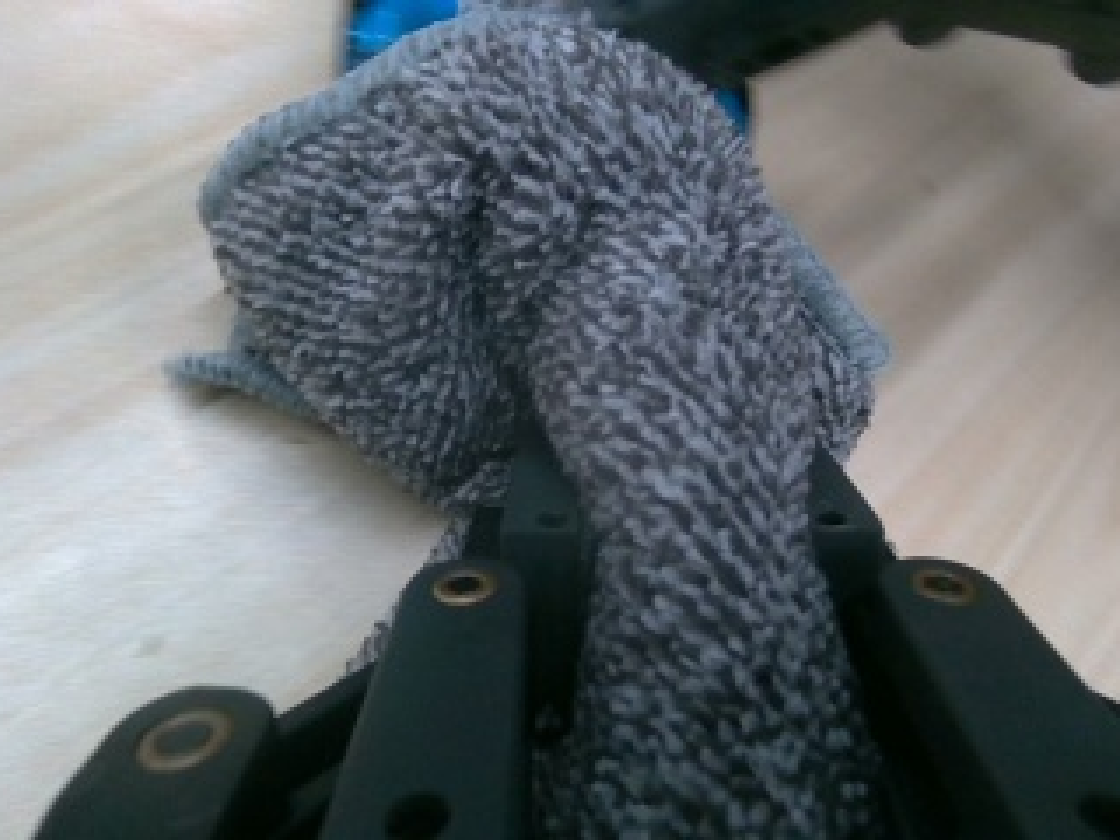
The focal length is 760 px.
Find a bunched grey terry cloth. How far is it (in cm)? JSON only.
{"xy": [614, 330], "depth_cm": 7.0}
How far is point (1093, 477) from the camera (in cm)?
16.3
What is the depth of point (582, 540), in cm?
6.8
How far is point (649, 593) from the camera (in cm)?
6.3
